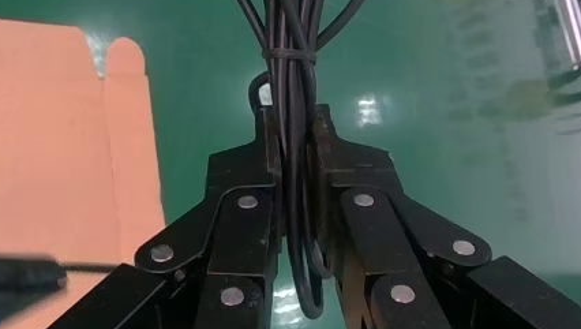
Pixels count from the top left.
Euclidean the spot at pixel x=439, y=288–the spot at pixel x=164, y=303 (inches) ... 1.8
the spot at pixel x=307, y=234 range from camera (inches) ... 5.8
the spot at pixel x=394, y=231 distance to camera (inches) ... 4.2
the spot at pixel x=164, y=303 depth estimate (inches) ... 3.8
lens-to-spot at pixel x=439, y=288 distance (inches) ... 4.2
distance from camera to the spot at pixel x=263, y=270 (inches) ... 3.8
